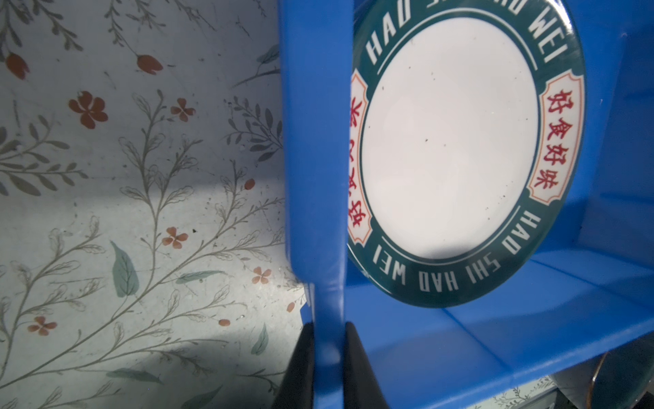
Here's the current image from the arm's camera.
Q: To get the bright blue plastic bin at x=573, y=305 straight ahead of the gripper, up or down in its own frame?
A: down
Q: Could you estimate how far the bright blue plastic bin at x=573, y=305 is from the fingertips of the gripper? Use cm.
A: 19.5 cm
